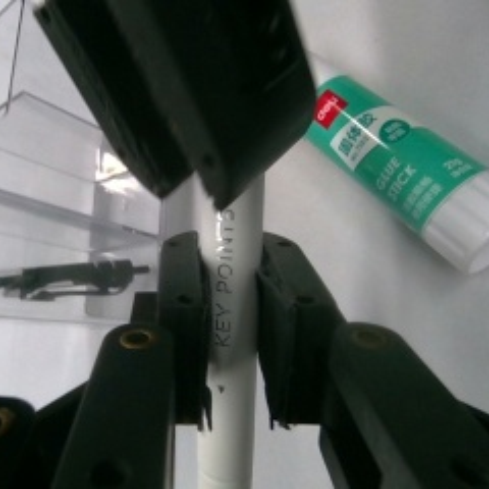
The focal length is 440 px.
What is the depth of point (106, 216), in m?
0.19
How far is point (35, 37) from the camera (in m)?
0.17
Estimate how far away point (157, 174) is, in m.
0.09
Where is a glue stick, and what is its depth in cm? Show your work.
Location: (471, 212)
Edges: (381, 200), (429, 129)
Apparent size = sqrt((429 - 381)^2 + (200 - 129)^2) = 86 px
Real size ≈ 2.3 cm
Distance from the camera = focal length * real size / apparent size = 440 * 2.3 / 86 = 11.8 cm
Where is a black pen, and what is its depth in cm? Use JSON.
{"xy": [43, 284], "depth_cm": 17.1}
